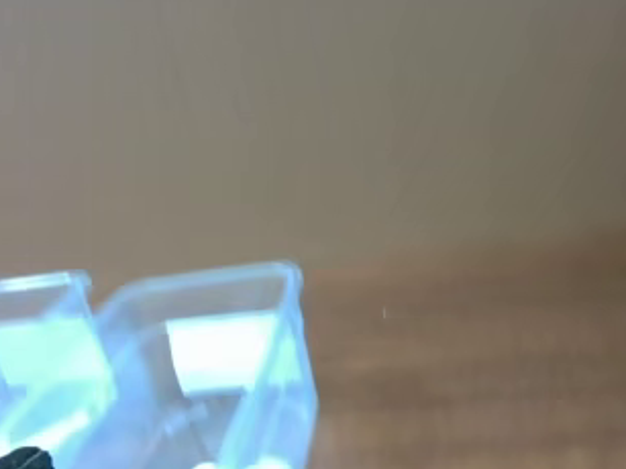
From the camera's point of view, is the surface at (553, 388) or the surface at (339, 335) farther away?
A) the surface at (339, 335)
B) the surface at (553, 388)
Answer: A
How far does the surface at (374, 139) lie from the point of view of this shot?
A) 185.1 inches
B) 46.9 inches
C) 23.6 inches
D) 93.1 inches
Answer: C
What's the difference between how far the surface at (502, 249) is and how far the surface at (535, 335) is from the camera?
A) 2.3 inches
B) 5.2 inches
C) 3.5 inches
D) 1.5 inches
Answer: B
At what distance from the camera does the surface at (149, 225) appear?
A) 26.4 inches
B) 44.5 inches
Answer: A
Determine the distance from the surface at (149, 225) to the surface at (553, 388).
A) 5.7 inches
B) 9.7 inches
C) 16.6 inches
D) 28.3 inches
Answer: C
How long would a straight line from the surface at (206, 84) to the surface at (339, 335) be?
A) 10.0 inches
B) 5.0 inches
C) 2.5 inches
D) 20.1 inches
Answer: A
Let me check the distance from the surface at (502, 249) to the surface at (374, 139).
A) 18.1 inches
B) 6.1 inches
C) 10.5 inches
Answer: B
